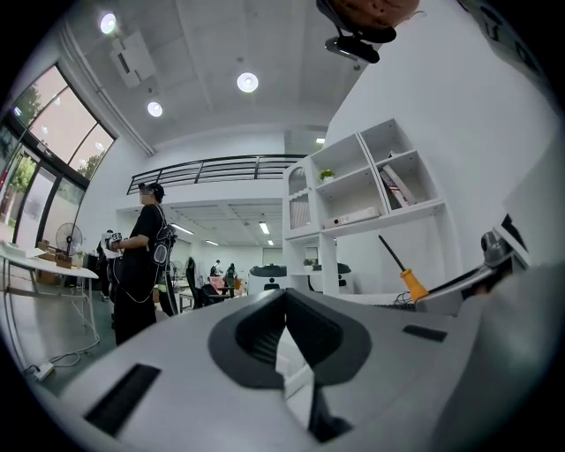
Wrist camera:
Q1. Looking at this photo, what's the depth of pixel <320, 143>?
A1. Approx. 403.1 cm

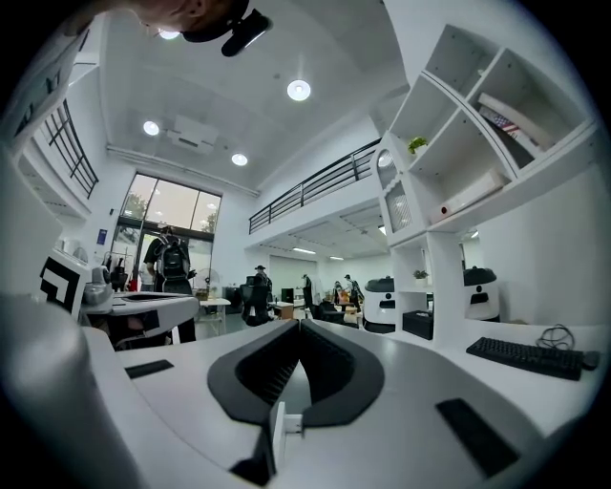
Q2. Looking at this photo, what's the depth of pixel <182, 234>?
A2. Approx. 391.5 cm

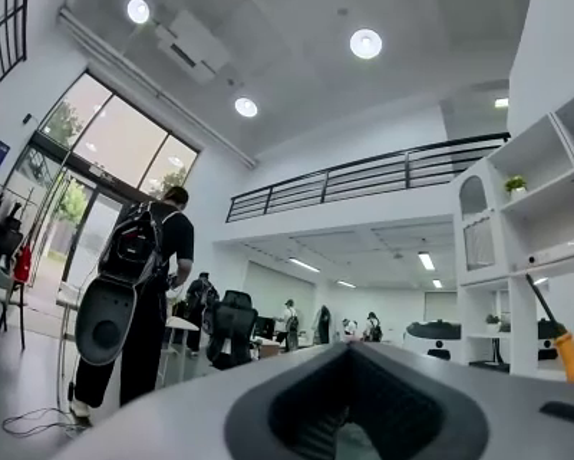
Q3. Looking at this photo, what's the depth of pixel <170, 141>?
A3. Approx. 493.2 cm

